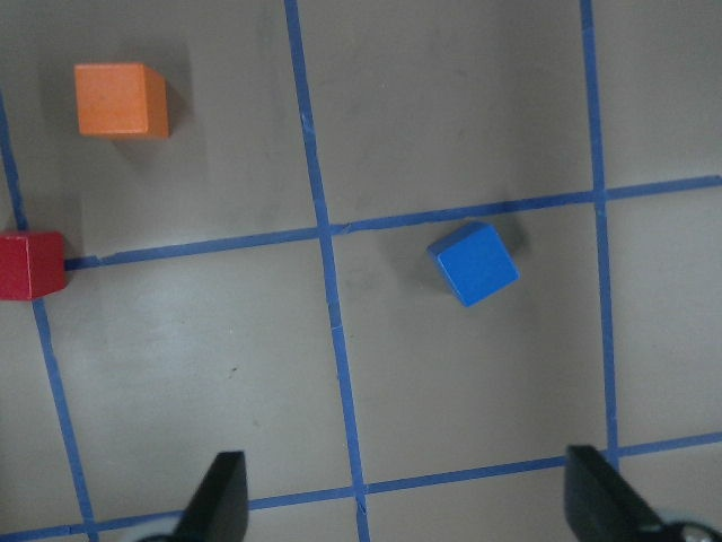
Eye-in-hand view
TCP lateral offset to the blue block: 2.8 in to the right.
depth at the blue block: 15.8 in.
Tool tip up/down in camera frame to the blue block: Up.
